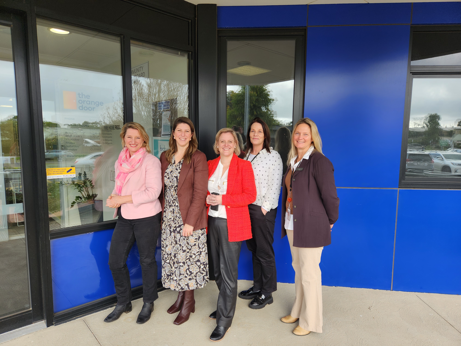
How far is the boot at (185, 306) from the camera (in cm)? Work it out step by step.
Opposite edges: (193, 289), (181, 324)
Actual span ≈ 31.1 cm
Span in pixels = √((193 - 181)² + (324 - 289)²) = 37 px
Focal length ≈ 310 px
Depth = focal length × actual span / span in pixels = 310 × 31.1 / 37 = 260.6 cm
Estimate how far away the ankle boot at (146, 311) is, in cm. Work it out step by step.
Opposite edges: (150, 302), (141, 324)
Actual span ≈ 20.2 cm
Span in pixels = √((150 - 141)² + (324 - 302)²) = 24 px
Depth = focal length × actual span / span in pixels = 310 × 20.2 / 24 = 260.9 cm
